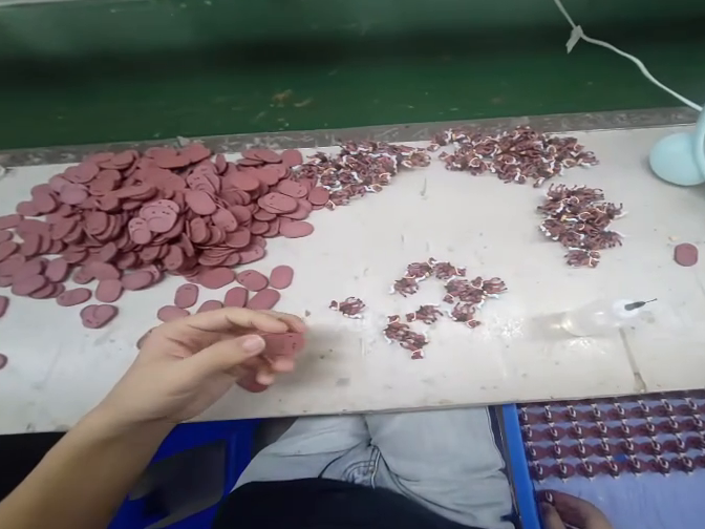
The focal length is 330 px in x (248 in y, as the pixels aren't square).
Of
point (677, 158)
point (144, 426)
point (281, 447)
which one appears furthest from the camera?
point (281, 447)

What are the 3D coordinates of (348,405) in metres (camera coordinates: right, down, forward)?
(-0.004, 0.176, 0.302)

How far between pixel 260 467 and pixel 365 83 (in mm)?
668

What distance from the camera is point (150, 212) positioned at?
0.41 m

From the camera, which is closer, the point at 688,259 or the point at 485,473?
the point at 688,259

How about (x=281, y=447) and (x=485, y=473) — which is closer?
(x=485, y=473)

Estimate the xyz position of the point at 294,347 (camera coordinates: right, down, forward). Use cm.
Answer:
(-4.1, 8.3, 25.7)

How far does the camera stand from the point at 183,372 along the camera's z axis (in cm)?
23.3

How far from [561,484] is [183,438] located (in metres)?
0.93

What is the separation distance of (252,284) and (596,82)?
20.99 inches

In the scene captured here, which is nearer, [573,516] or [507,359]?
[507,359]

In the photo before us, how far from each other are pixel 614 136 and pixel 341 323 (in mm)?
434

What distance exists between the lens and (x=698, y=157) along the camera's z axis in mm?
275

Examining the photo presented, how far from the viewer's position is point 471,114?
43.4cm

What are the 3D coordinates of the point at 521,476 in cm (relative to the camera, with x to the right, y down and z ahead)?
(20.1, 34.6, 32.6)

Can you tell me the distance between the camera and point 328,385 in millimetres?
317

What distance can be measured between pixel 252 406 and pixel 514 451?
32.0cm

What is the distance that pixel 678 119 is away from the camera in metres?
0.35

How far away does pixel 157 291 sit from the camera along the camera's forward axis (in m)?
0.42

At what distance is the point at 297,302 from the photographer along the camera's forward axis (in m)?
0.37

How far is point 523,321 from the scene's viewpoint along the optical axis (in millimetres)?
287

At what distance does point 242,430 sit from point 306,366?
0.77 m

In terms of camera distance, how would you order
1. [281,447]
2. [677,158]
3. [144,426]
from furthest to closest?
[281,447]
[677,158]
[144,426]
